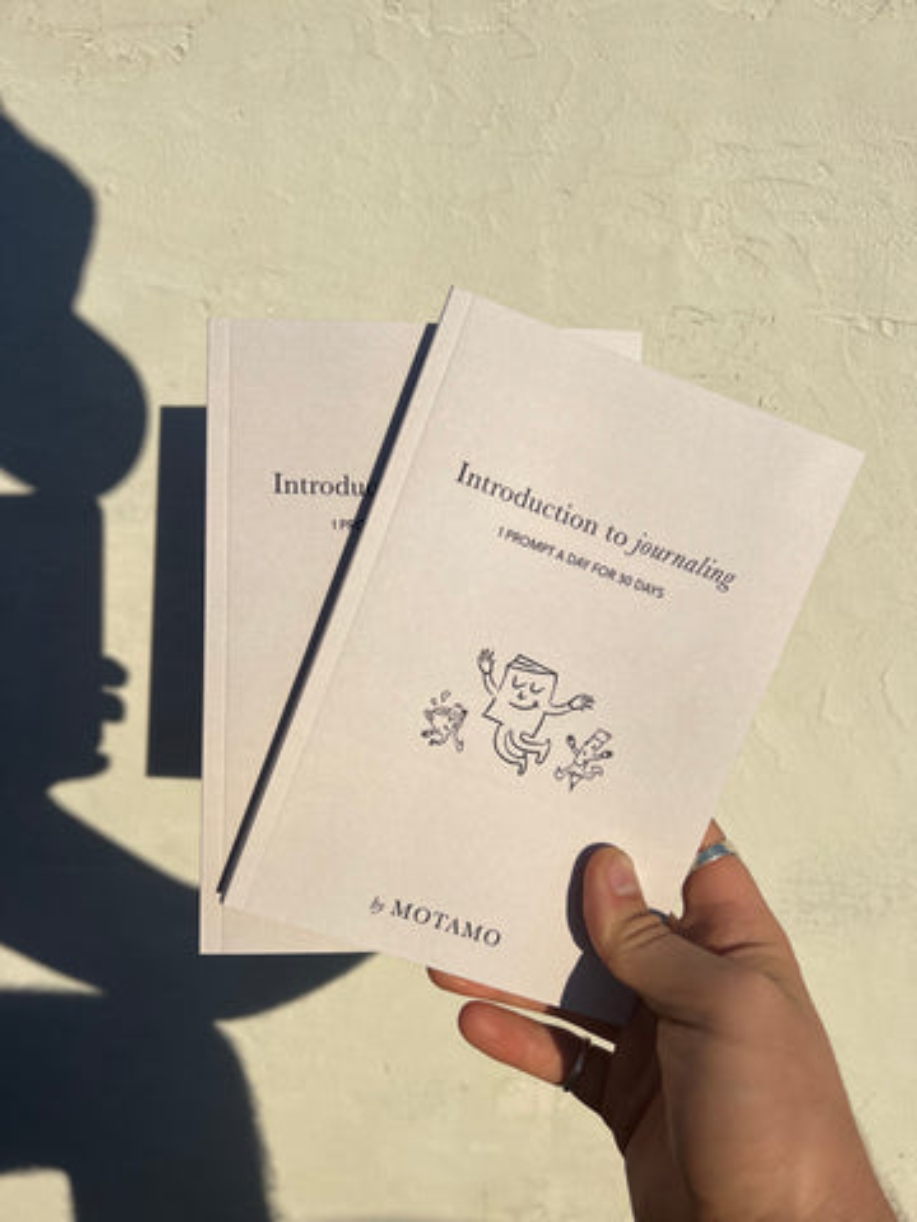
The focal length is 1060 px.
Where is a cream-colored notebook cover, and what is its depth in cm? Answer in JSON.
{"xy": [538, 653], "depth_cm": 34.0}
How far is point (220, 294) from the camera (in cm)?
42.8
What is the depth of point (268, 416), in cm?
34.6
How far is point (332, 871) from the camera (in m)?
0.34
